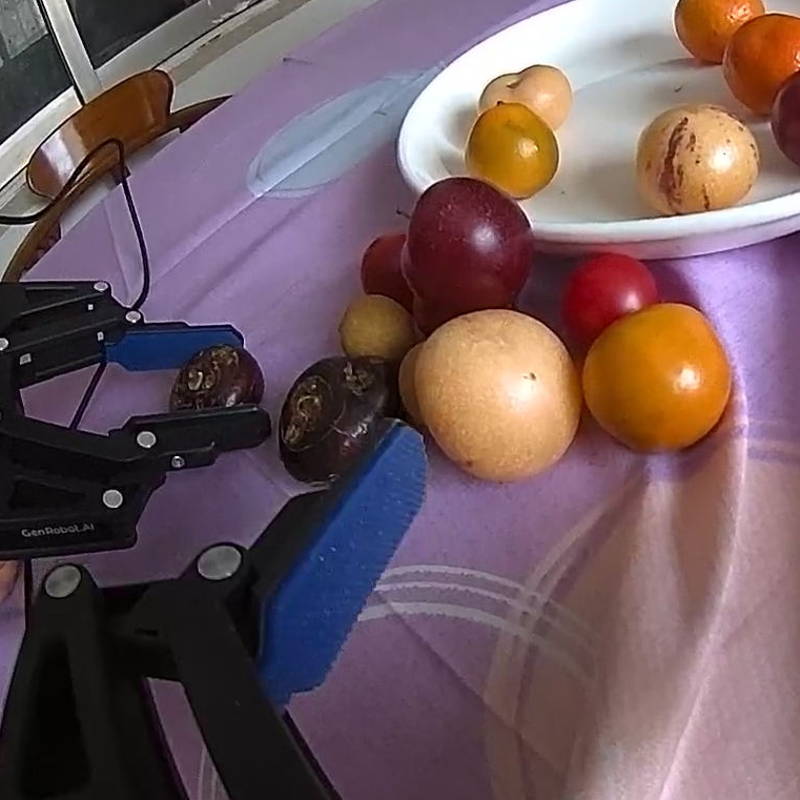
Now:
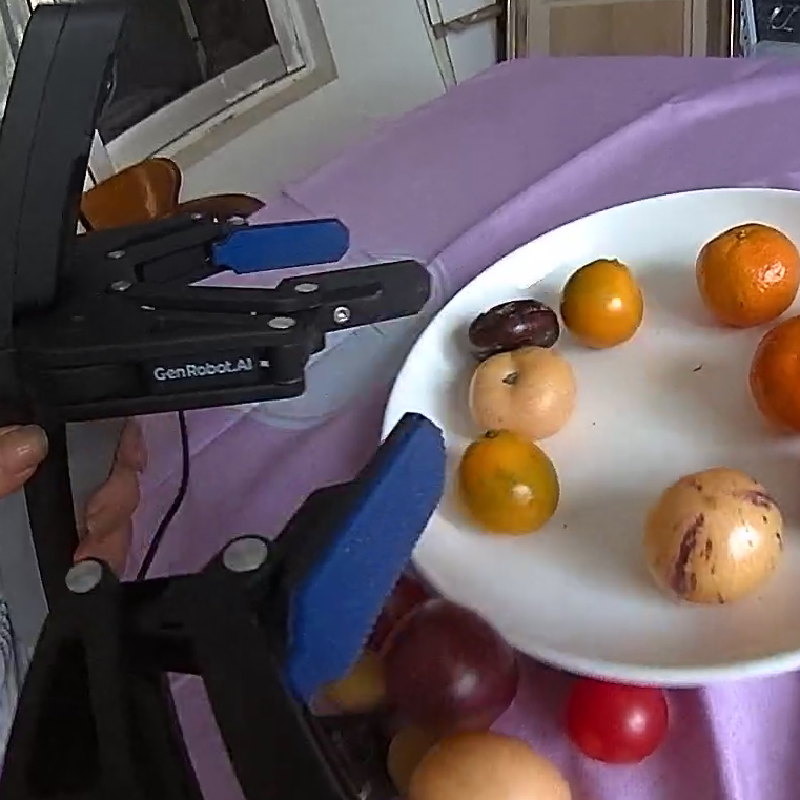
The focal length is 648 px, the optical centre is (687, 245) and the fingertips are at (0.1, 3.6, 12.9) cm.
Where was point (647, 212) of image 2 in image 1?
out of view
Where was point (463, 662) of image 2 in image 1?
[478, 216]
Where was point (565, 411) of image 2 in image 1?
[561, 109]
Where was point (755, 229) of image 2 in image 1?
out of view
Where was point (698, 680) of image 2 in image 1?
[689, 245]
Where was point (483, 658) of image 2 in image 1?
[496, 218]
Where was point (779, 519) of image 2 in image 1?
[754, 138]
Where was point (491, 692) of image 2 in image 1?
[503, 259]
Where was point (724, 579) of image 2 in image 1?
[709, 176]
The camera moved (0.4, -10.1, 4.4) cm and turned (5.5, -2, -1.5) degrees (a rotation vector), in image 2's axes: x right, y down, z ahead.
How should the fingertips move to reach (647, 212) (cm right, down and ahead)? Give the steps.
Match in image 1: out of view, so can't triangulate
Estimated depth ≈ 34.6 cm
Right of the camera = (x − centre x) × depth / focal length = (647 − 687) × 34.6 / 648 = -2.1 cm
Down from the camera = (y − centre y) × depth / focal length = (212 − 245) × 34.6 / 648 = -1.8 cm
Offset = (right, down, depth) − fingertips = (-2.1, -1.8, 34.6) − (0.1, 3.6, 12.9) = (-2.2, -5.4, 21.7) cm
Would the fingertips close on that exact spot? no
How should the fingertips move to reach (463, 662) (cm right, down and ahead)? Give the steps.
Match in image 1: (478, 216)
Lens distortion: too large to triangulate
Estimated depth ≈ 12.8 cm
Right of the camera ≈ -5.5 cm
Down from the camera ≈ 10.2 cm
Offset = (right, down, depth) − fingertips = (-5.5, 10.2, 12.8) − (0.1, 3.6, 12.9) = (-5.6, 6.6, -0.1) cm
Would the fingertips close on that exact spot? no
